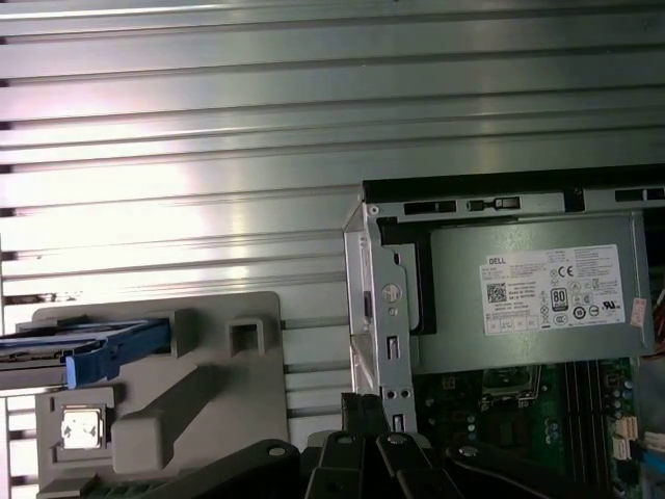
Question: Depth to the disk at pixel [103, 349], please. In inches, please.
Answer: The distance from the camera to the disk at pixel [103, 349] is 8.9 in.

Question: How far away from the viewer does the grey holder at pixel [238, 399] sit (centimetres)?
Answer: In this image, the depth of the grey holder at pixel [238, 399] is roughly 36.3 cm.

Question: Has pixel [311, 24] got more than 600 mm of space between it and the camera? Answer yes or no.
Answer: No

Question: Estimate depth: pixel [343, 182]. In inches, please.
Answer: The z-distance from the camera to pixel [343, 182] is 14.9 in.

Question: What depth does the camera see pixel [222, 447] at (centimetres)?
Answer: From where the picture was taken, pixel [222, 447] is about 36.1 cm away.

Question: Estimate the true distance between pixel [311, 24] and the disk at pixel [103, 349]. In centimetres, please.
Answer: The vector from pixel [311, 24] to the disk at pixel [103, 349] has a length of 33.0 cm.

